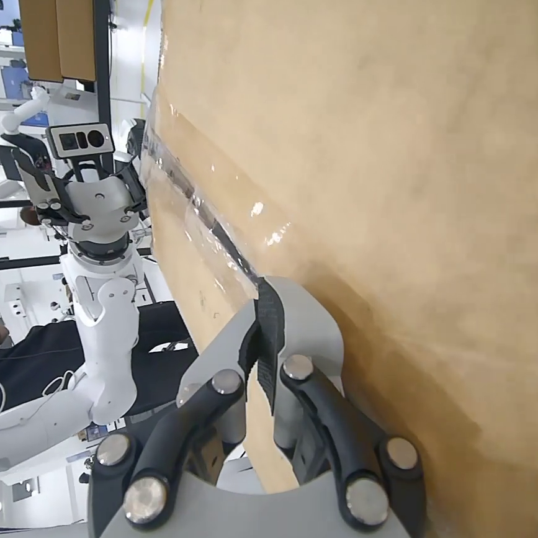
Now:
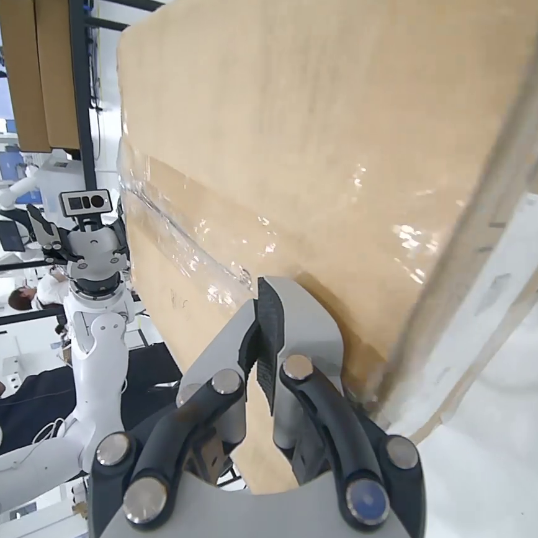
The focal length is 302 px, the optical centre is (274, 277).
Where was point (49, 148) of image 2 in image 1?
[61, 78]
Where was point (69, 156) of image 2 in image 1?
[81, 87]
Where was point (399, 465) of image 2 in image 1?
on the gripper
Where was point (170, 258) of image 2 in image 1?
[217, 270]
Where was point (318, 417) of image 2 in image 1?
on the gripper
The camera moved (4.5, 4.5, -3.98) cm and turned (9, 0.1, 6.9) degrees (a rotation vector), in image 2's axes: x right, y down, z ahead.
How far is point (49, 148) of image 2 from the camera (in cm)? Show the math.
Same point in image 1: (61, 78)
Lens distortion: too large to triangulate
Estimated depth ≈ 63.5 cm
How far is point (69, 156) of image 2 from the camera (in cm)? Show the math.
Same point in image 1: (81, 87)
Lens distortion: too large to triangulate
Estimated depth ≈ 70.3 cm
